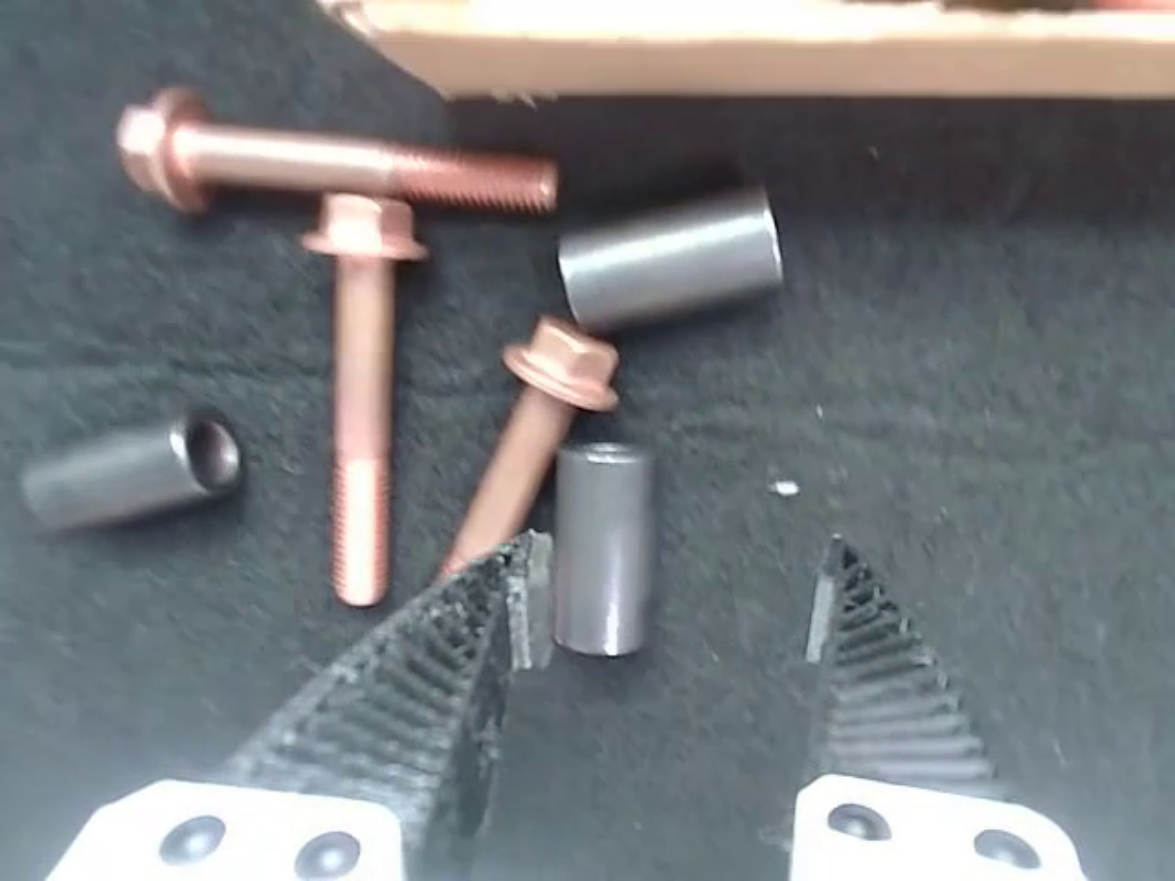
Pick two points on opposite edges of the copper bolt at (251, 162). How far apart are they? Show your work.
Physical size ≈ 6.4 cm
Edges: (118, 136), (472, 207)
Apparent size = √((472 - 118)² + (207 - 136)²) = 361 px
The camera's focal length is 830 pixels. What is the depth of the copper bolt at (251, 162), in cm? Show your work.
Distance from the camera = focal length × physical size / apparent size = 830 × 6.4 / 361 = 14.7 cm
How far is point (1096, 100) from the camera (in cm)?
13.9
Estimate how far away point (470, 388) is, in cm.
16.5
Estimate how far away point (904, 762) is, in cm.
8.6
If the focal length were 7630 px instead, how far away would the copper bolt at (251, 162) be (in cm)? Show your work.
Distance from the camera = focal length × physical size / apparent size = 7630 × 6.4 / 361 = 135.3 cm
